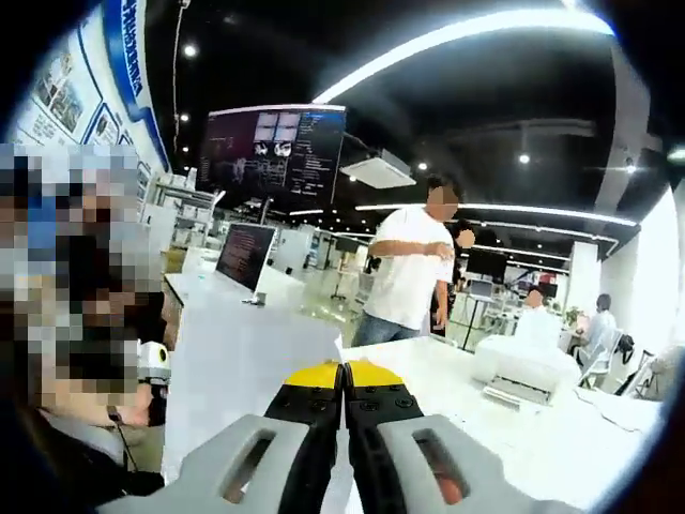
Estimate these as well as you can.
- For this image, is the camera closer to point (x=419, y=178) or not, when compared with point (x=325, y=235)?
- Yes
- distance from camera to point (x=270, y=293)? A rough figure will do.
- It's about 2.0 metres away.
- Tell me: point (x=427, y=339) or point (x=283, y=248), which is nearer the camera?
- That would be point (x=427, y=339).
